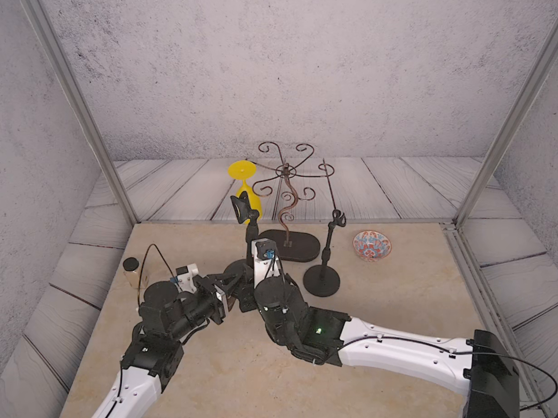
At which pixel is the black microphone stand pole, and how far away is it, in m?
(337, 216), 0.924 m
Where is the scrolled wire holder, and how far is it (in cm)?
(287, 172), 92.0 cm
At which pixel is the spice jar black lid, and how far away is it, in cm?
(131, 263), 100.1 cm
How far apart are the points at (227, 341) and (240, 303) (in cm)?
35.3
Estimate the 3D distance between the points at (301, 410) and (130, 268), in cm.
60.6
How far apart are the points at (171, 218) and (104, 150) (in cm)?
33.0
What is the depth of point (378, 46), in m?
0.844
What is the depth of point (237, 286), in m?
0.624
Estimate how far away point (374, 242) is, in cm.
114.1
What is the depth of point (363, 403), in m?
0.837
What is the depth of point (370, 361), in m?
0.502
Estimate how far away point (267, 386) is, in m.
0.864
